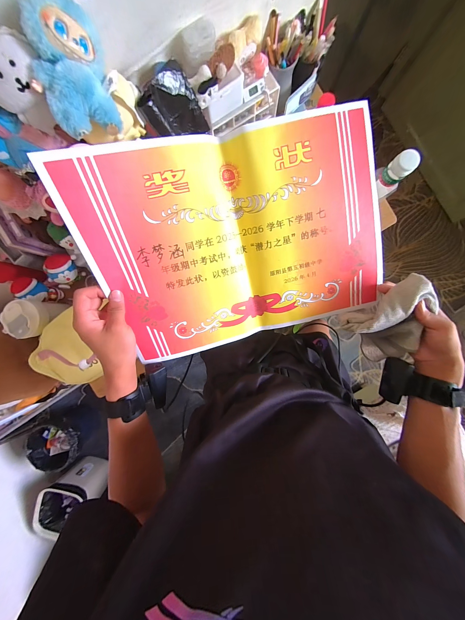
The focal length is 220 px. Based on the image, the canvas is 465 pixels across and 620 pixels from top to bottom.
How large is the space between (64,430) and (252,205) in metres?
1.51

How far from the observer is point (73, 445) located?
46.82 inches

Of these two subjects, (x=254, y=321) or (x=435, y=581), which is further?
(x=254, y=321)

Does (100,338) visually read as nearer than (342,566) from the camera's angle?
No

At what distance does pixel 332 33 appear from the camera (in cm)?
49.1

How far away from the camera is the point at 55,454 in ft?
4.03

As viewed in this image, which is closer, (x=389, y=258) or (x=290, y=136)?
(x=290, y=136)

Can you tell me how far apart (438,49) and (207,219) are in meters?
1.71

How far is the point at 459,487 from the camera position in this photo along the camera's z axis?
28.7cm

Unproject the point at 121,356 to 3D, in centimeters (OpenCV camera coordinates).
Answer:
(-14.4, 6.0, 28.5)

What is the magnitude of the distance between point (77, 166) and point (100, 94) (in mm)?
188

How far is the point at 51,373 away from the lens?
50.0 cm

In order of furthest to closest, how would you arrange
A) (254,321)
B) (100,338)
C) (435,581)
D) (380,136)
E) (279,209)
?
(380,136), (254,321), (279,209), (100,338), (435,581)

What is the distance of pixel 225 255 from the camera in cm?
32.0

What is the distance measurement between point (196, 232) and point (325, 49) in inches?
22.70

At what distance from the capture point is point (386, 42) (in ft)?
3.87

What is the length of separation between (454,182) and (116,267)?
76.11 inches

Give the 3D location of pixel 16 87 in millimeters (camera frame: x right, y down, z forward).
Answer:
(-280, -289, 285)

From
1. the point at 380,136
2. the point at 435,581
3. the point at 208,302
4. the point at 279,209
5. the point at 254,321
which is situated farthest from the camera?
the point at 380,136

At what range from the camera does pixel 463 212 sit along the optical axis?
4.424 ft

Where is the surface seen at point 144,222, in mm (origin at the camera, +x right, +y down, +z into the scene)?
(-111, -109, 276)

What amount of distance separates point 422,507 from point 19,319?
0.73 metres

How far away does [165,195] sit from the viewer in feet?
0.89
